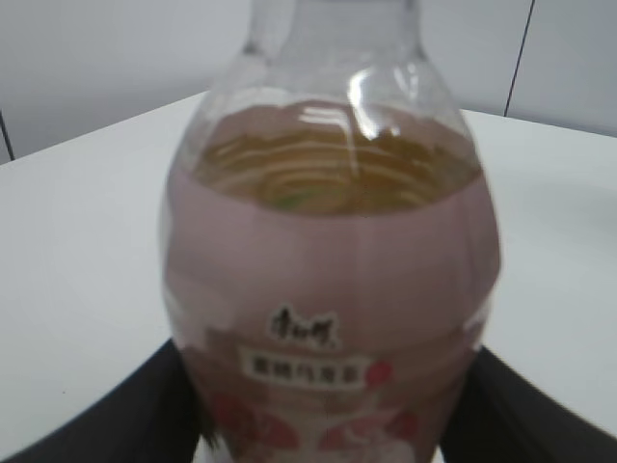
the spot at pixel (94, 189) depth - 11.8 inches.
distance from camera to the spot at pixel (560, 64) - 20.0 inches.
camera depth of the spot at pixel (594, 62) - 19.6 inches.
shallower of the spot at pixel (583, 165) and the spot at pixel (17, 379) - The spot at pixel (17, 379).
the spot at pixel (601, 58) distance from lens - 19.4 inches.
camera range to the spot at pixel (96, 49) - 18.1 inches.
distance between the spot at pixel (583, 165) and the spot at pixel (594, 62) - 5.1 inches.
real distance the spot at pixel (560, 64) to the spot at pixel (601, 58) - 1.5 inches.
